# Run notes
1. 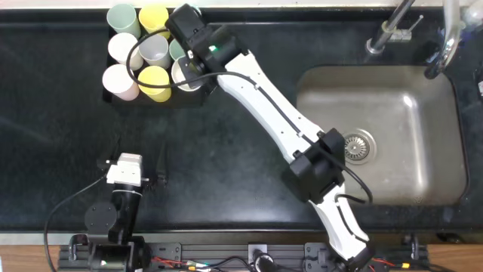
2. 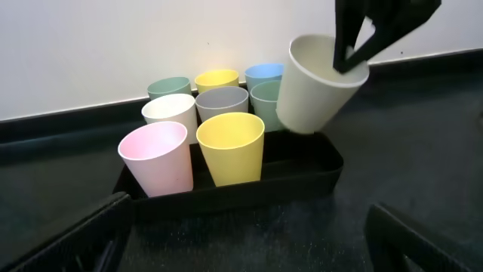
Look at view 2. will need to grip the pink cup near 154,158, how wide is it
0.067 m
